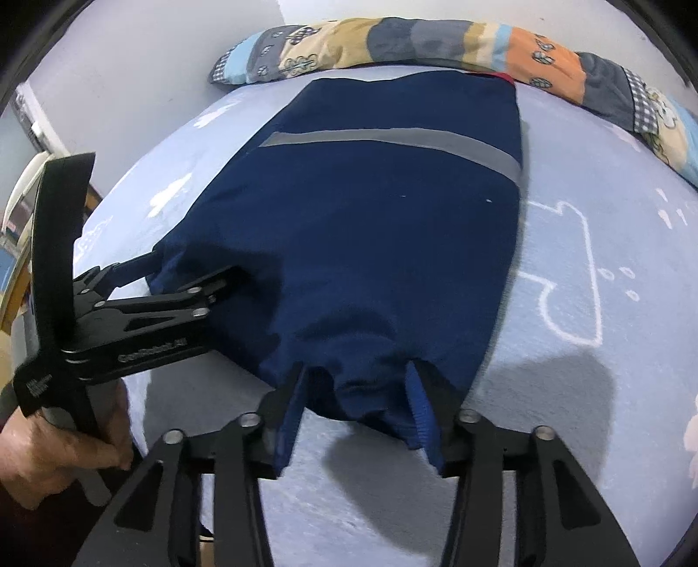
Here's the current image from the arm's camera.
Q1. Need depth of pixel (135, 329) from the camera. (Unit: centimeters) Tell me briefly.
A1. It's roughly 8.9 centimeters from the lens.

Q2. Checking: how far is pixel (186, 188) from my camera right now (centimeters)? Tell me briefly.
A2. Looks like 29.7 centimeters.

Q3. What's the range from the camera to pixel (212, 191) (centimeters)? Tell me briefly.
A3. The depth is 18.9 centimeters.

